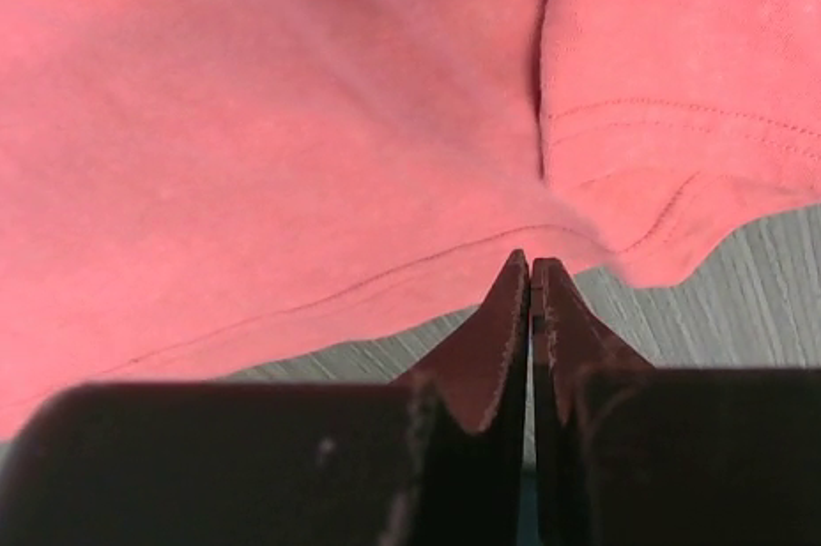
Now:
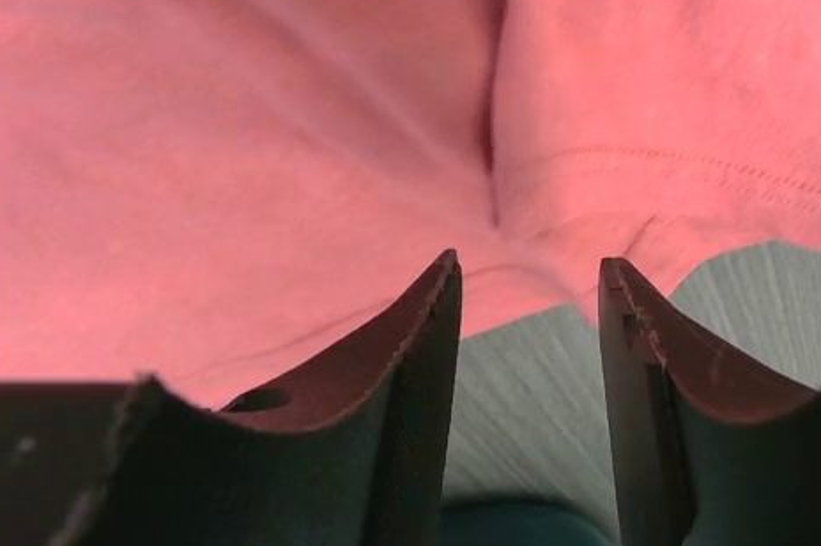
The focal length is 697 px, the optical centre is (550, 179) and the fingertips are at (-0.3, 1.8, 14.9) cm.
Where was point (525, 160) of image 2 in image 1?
[569, 108]
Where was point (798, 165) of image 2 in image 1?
out of view
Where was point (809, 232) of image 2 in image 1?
out of view
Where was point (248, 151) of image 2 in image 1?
[295, 97]
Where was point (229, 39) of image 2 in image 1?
out of view
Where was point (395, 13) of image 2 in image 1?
out of view
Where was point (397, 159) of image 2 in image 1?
[442, 108]
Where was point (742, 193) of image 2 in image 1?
[783, 150]
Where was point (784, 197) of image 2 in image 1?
out of view
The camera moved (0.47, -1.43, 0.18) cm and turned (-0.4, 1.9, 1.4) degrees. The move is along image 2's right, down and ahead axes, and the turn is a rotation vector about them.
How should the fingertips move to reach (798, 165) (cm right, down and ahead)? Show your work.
Match in image 1: out of view, so can't triangulate
Depth: about 17.9 cm
Right of the camera = (x - centre x) * depth / focal length = (798 - 550) * 17.9 / 697 = 6.4 cm
Down from the camera = (y - centre y) * depth / focal length = (165 - 179) * 17.9 / 697 = -0.4 cm
From the fingertips = (right, down, depth) - fingertips = (6.4, -0.4, 17.9) - (-0.3, 1.8, 14.9) = (6.7, -2.2, 3.0) cm
Between the fingers? no
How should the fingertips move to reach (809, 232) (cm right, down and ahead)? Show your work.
Match in image 1: out of view, so can't triangulate
Depth: about 18.8 cm
Right of the camera = (x - centre x) * depth / focal length = (809 - 550) * 18.8 / 697 = 7.0 cm
Down from the camera = (y - centre y) * depth / focal length = (232 - 179) * 18.8 / 697 = 1.4 cm
From the fingertips = (right, down, depth) - fingertips = (7.0, 1.4, 18.8) - (-0.3, 1.8, 14.9) = (7.3, -0.4, 3.9) cm
Between the fingers? no
